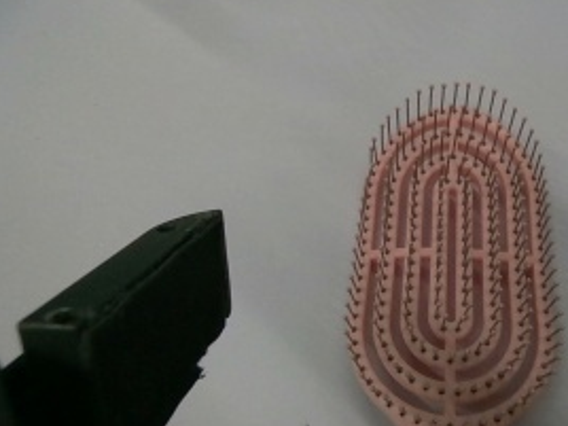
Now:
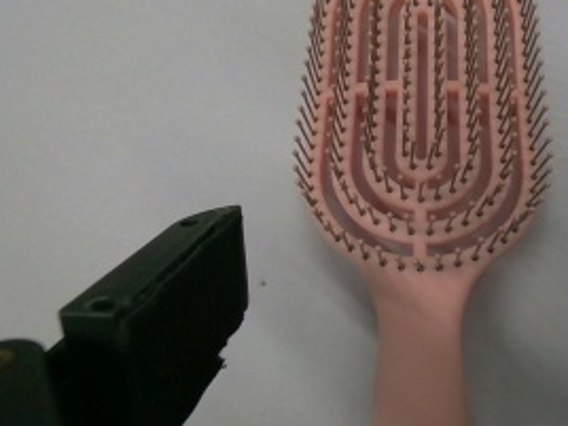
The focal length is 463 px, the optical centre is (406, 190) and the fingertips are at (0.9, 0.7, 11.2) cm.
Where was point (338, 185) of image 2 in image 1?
[378, 342]
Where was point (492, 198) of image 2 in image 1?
[512, 360]
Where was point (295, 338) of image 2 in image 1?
out of view
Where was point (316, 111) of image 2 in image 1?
[361, 270]
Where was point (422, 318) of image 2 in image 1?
out of view
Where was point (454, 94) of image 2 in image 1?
[479, 261]
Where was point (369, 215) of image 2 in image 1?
[406, 373]
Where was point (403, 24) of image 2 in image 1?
[437, 197]
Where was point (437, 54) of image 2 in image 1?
[464, 225]
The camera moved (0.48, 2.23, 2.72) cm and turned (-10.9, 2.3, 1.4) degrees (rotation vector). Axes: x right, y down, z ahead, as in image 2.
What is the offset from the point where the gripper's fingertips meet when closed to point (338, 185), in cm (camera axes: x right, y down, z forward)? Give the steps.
Same point in image 1: (378, 342)
Lens distortion: small
With the camera's turn undone = (378, 342) rotated by (10.9, -2.3, -1.4) degrees = (363, 250)
Shift in y = 250 - 185 = 65 px
Pixels from centre = 250 - 190 = 60 px
Depth = (focal length * move down - pixels from centre * move ahead) / shift = (463 * 2.23 - 60 * 2.72) / 65 = (1032.49 - 163.2) / 65 = 869.29 / 65 = 13.4 cm
Right of the camera = (x - centre x) * depth / focal length = (338 - 406) * 13.4 / 463 = -2.0 cm
Down from the camera = (y - centre y) * depth / focal length = (185 - 190) * 13.4 / 463 = -0.1 cm
Offset = (right, down, depth) - fingertips = (-2.0, -0.1, 13.4) - (0.9, 0.7, 11.2) = (-2.9, -0.8, 2.2) cm
Between the fingers? no
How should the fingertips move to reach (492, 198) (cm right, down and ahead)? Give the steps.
Same point in image 1: (512, 360)
Lens distortion: small
With the camera's turn undone = (512, 360) rotated by (10.9, -2.3, -1.4) degrees = (491, 262)
Shift in y = 262 - 198 = 64 px
Pixels from centre = 262 - 190 = 72 px
Depth = (focal length * move down - pixels from centre * move ahead) / shift = (463 * 2.23 - 72 * 2.72) / 64 = (1032.49 - 195.84) / 64 = 836.65 / 64 = 13.1 cm
Right of the camera = (x - centre x) * depth / focal length = (492 - 406) * 13.1 / 463 = 2.4 cm
Down from the camera = (y - centre y) * depth / focal length = (198 - 190) * 13.1 / 463 = 0.2 cm
Offset = (right, down, depth) - fingertips = (2.4, 0.2, 13.1) - (0.9, 0.7, 11.2) = (1.5, -0.5, 1.9) cm
Between the fingers? no
